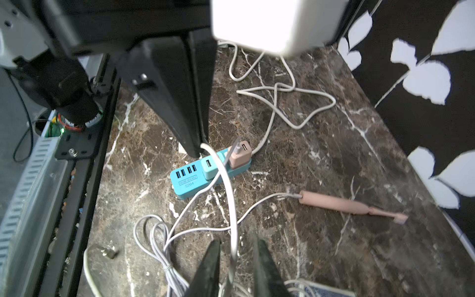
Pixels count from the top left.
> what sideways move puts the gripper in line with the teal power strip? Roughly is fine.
8cm to the left.
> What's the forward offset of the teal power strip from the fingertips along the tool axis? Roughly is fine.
20cm.
